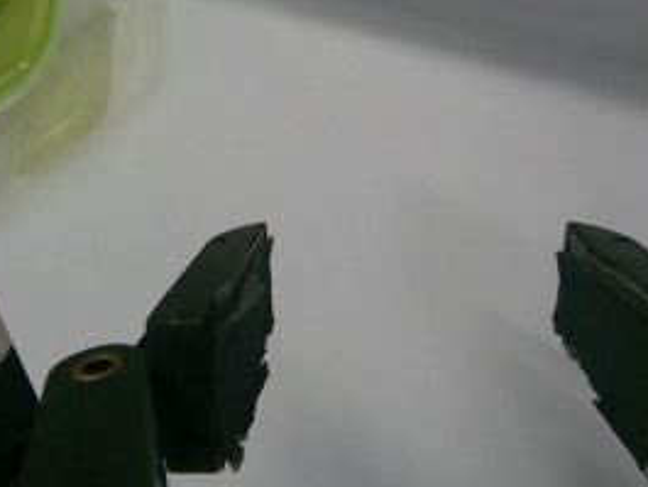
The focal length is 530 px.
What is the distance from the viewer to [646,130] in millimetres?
151

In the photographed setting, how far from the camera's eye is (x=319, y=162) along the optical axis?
0.704 ft

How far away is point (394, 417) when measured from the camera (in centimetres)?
15.6

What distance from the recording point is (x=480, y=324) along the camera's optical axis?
0.504 feet

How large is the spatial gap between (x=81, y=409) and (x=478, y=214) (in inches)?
5.27

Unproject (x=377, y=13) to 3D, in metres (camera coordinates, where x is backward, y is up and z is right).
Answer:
(-0.236, 0.104, 0.025)

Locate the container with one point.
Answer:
(1, 55)

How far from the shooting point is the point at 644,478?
118 millimetres

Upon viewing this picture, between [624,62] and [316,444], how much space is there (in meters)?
0.16

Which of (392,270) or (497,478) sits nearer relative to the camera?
(497,478)

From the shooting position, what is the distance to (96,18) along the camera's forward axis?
0.38 m

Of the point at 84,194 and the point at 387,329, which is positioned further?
the point at 84,194

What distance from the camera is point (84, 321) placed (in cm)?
24.5

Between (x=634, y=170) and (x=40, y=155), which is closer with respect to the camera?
(x=634, y=170)

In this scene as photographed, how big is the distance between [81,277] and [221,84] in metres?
0.12

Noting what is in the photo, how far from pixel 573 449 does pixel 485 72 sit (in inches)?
5.15

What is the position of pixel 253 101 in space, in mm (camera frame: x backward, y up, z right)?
(-253, 67, -33)

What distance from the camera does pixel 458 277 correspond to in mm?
163
